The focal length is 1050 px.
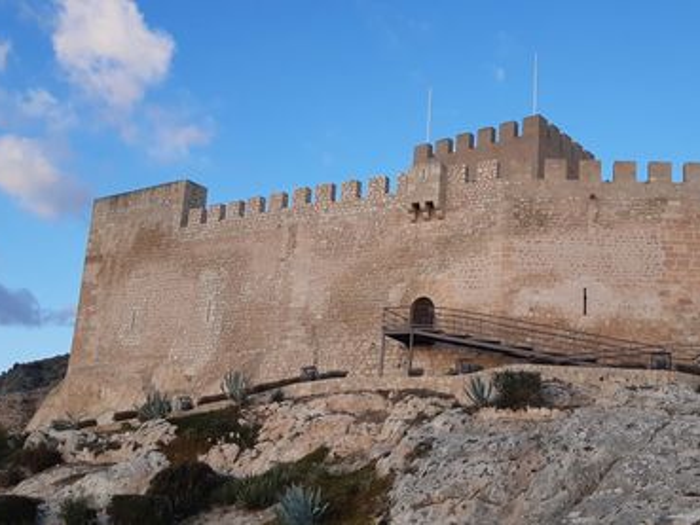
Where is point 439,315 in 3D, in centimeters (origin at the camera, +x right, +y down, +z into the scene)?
(226, 135, 2647)

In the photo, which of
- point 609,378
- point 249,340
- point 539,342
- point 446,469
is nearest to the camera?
point 446,469

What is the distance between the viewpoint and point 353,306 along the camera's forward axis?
28.2 metres

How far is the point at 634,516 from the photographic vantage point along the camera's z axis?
46.5 feet

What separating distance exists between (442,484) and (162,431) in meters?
8.19

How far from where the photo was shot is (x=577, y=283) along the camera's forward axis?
25.1m

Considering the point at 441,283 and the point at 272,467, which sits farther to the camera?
the point at 441,283

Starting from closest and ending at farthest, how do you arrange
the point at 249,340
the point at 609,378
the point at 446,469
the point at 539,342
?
the point at 446,469
the point at 609,378
the point at 539,342
the point at 249,340

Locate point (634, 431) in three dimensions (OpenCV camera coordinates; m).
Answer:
(4.74, 2.82, 17.17)

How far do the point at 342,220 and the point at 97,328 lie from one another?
1004 cm

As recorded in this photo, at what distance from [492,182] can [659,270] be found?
4.82m

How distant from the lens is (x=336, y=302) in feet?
93.9

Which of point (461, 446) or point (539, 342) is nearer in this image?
point (461, 446)

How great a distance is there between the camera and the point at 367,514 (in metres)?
17.1

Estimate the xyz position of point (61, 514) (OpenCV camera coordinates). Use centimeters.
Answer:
(-525, 461, 1952)

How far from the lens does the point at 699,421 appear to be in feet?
57.1

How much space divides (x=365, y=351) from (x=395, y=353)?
3.30 ft

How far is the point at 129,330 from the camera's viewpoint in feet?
110

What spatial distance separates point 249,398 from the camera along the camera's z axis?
959 inches

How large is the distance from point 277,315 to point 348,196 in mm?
3924

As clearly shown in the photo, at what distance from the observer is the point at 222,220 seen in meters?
32.5

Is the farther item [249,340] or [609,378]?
[249,340]

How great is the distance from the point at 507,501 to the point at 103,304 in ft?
70.1
